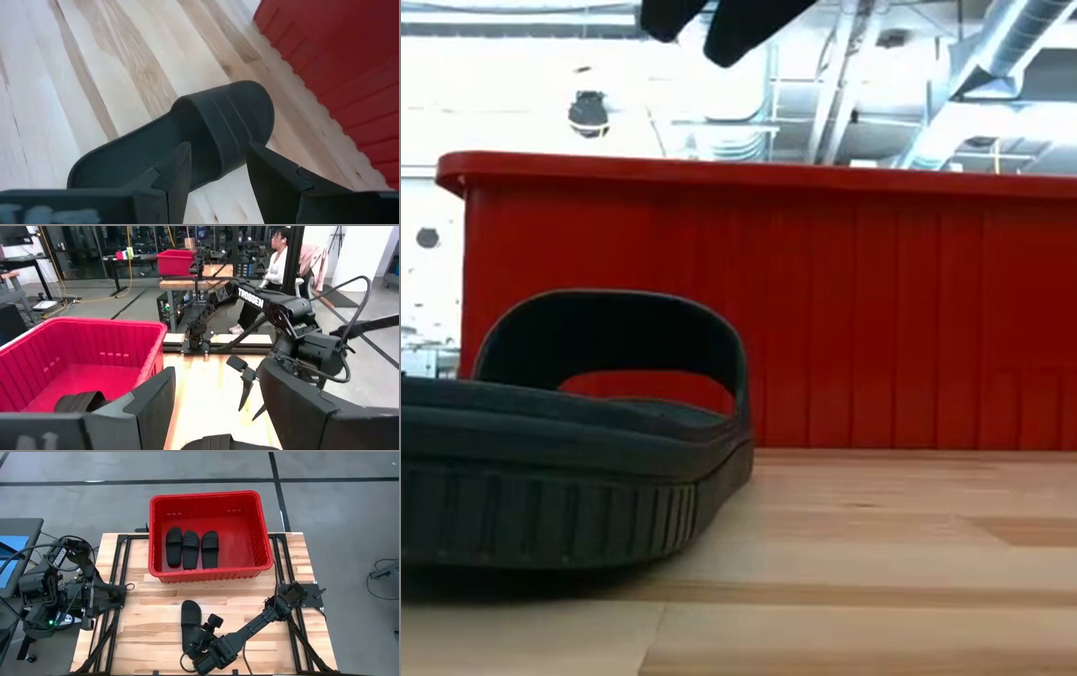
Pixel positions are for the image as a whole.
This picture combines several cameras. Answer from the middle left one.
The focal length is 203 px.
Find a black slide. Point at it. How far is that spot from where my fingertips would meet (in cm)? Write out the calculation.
Where the fingertips would meet: pixel (219, 375), depth ≈ 11.0 cm
Black slide: pixel (81, 402), depth ≈ 58.8 cm
Ahead = object depth - fingertip depth = 58.8 - 11.0 = 47.8 cm
Right of the fingertips ≈ -36.1 cm
Down from the fingertips ≈ 16.5 cm
Straight-line distance = √(ahead² + right² + down²) = √(47.8² + (-36.1)² + 16.5²) = 62.1 cm
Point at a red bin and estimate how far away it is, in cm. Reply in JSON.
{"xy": [81, 352], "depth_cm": 81.0}
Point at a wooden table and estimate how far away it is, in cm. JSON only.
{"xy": [206, 384], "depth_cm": 75.0}
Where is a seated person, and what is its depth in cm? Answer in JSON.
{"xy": [274, 257], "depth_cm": 211.4}
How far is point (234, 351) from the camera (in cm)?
91.3
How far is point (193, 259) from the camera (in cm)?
205.7
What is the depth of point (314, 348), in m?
0.373
